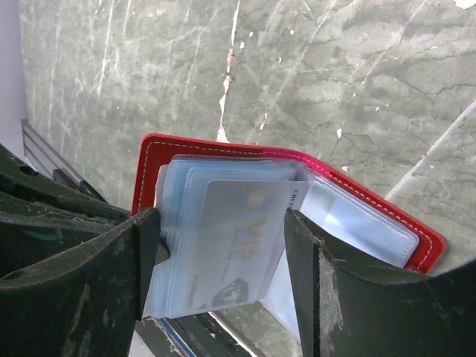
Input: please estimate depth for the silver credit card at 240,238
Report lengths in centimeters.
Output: It's about 16.4 cm away.
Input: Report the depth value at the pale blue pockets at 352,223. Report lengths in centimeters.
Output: About 15.8 cm from the camera.
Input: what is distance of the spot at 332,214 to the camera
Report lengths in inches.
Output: Depth: 6.5 in.
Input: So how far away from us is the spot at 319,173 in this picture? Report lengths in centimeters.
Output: Roughly 16.7 cm from the viewpoint.
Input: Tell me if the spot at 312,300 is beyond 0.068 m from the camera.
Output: Yes.
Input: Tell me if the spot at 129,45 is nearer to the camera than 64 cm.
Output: Yes.
